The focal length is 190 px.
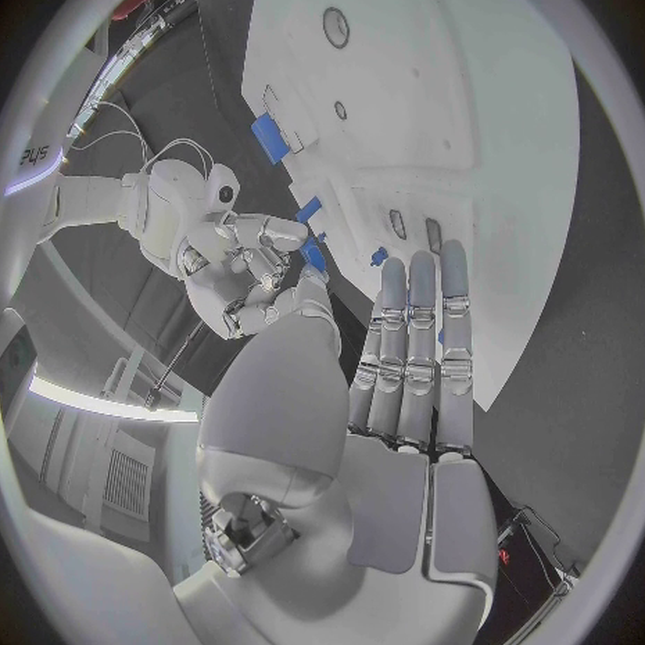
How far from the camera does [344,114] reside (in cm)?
10.5

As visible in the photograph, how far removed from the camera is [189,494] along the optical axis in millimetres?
1377

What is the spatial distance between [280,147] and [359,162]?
0.165 meters

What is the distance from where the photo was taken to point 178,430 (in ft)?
6.132

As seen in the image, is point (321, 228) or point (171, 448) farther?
point (171, 448)

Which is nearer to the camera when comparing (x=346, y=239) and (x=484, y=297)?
(x=484, y=297)

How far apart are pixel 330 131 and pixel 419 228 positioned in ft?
0.345

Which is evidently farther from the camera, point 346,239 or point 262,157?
point 262,157

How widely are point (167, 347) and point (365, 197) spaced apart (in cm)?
147.9

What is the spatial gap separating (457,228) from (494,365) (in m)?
0.115

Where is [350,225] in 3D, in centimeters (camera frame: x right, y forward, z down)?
(3.8, 24.3, -10.7)

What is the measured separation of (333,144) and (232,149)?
3.283ft

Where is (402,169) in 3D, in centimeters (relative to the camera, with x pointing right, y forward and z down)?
(5.5, 10.7, -8.5)

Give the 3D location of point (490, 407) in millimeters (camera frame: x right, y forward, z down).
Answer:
(211, 170, 86)

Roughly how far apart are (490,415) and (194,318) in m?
1.364

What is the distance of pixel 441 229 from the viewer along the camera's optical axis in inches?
3.96

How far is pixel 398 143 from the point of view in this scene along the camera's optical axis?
0.285 feet

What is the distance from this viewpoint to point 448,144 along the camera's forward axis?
0.203ft

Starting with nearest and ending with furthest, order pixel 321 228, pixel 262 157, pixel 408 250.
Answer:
1. pixel 408 250
2. pixel 321 228
3. pixel 262 157

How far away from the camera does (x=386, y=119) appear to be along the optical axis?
0.082 metres

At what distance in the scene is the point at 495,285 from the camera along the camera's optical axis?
0.293ft

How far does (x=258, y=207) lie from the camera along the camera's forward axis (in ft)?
3.066

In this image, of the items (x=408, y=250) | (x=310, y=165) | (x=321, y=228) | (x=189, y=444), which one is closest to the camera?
(x=408, y=250)
